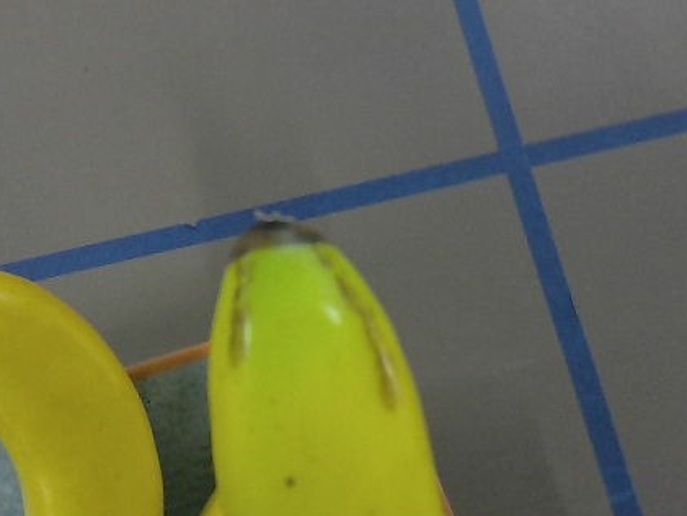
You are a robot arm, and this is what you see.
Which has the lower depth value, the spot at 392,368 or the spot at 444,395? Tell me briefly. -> The spot at 392,368, I think.
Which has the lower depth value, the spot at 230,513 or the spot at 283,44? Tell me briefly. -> The spot at 230,513, I think.
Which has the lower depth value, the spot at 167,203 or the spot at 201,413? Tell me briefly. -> The spot at 201,413, I think.
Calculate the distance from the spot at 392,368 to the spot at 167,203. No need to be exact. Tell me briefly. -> About 16 centimeters.
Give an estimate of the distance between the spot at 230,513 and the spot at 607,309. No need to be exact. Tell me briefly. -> About 19 centimeters.
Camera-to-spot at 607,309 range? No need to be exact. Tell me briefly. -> 30 centimeters, roughly.
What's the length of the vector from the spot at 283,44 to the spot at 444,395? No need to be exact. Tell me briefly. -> Around 16 centimeters, point to point.
